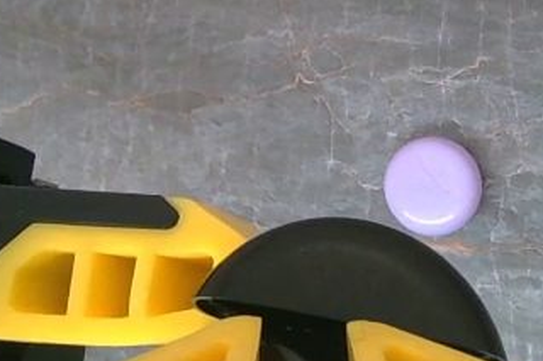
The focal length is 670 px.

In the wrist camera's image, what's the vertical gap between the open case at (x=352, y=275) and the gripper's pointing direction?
Up 0.4 inches
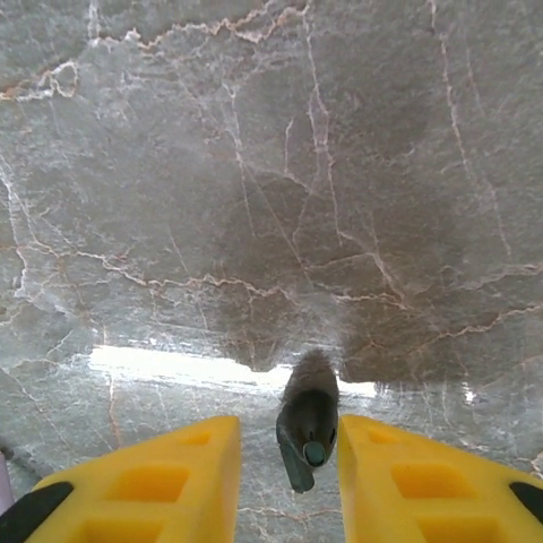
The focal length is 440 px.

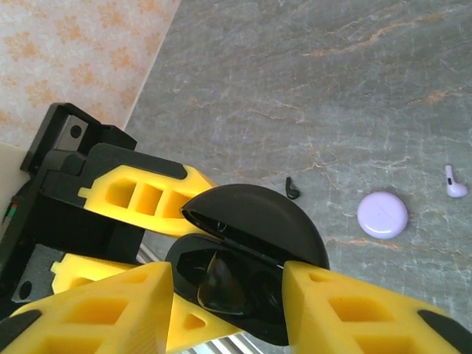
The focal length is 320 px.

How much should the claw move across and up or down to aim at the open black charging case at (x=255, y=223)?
Right 0.3 inches, up 0.7 inches
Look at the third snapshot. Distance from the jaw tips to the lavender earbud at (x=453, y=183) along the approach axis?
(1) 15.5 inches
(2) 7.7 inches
2
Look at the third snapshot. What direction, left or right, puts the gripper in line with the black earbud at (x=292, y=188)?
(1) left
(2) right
2
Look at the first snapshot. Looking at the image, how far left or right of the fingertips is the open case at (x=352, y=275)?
Right 0.2 inches
